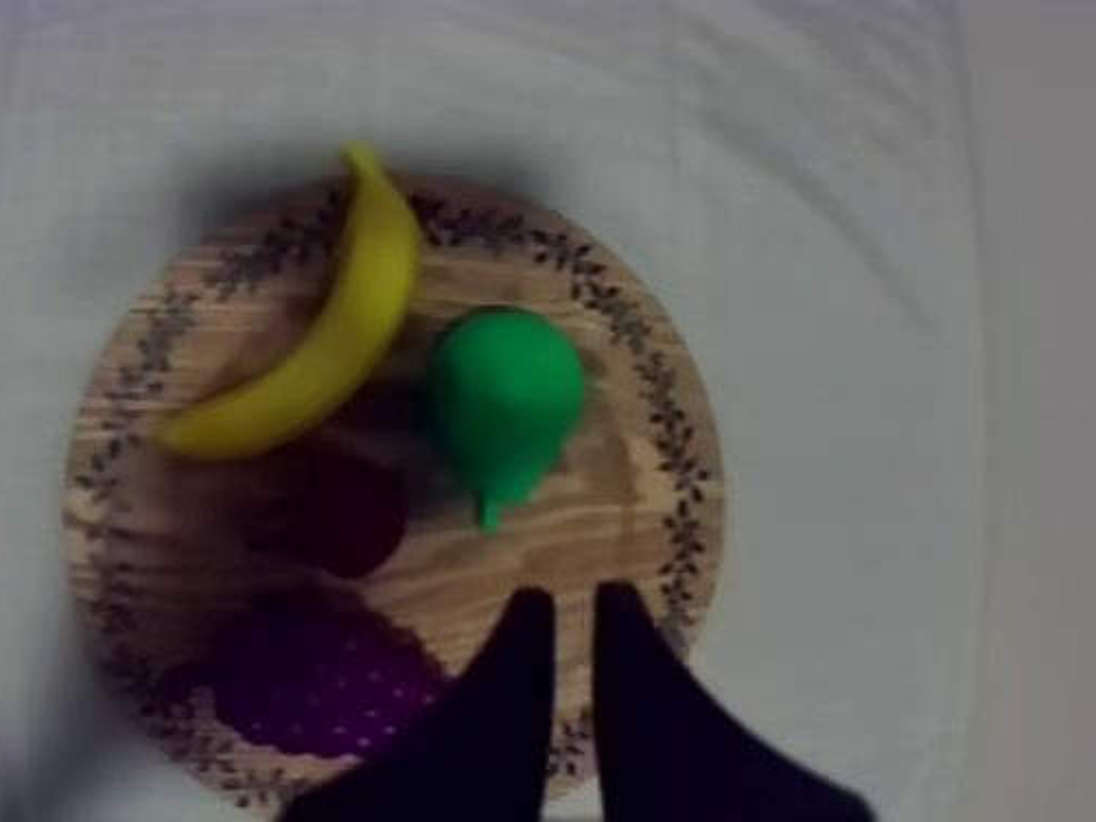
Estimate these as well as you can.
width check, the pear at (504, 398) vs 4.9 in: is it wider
no
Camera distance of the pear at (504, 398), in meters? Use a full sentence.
The pear at (504, 398) sits 0.336 m from the camera.
